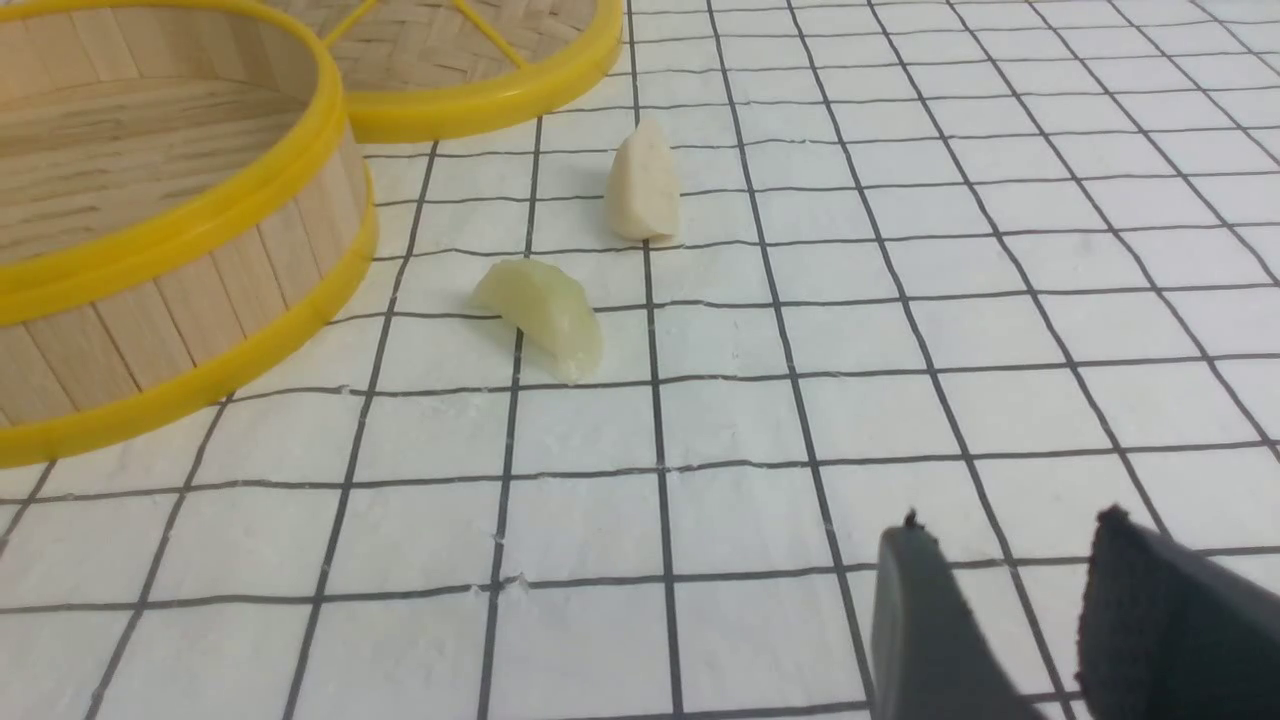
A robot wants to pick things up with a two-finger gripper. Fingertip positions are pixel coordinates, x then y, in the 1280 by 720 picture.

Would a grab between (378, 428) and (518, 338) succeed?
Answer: No

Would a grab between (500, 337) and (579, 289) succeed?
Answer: Yes

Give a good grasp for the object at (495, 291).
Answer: [[491, 343], [590, 286]]

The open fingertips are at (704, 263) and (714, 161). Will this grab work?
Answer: No

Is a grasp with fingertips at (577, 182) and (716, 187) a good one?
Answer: Yes

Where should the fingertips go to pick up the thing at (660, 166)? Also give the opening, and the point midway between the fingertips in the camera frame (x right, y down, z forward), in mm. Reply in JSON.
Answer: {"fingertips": [[584, 194], [703, 196]], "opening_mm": 51, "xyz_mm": [-7, -78, 388]}

